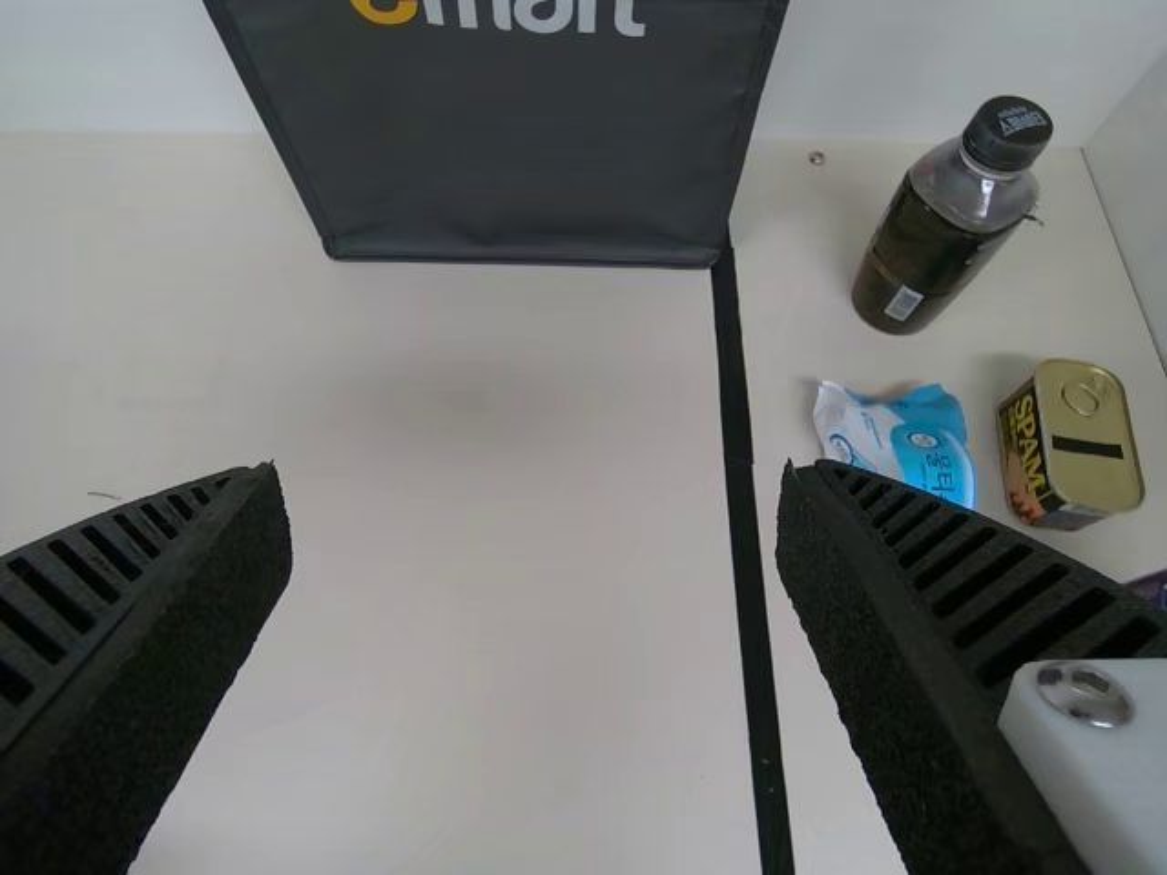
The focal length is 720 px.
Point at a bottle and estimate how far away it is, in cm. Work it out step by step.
Pixel: (939, 239)
Edge pixels: (854, 308), (1050, 120)
Span in the image = √((1050 − 854)² + (308 − 120)²) = 272 px
Actual span ≈ 17.0 cm
Distance from the camera = focal length × actual span ÷ span in the image = 720 × 17.0 ÷ 272 = 45.0 cm
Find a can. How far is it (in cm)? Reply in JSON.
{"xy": [1074, 447], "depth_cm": 44.2}
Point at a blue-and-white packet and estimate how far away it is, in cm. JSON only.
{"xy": [912, 440], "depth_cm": 42.8}
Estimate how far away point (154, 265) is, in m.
0.54
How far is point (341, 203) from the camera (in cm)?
49.3
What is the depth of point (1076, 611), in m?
0.07
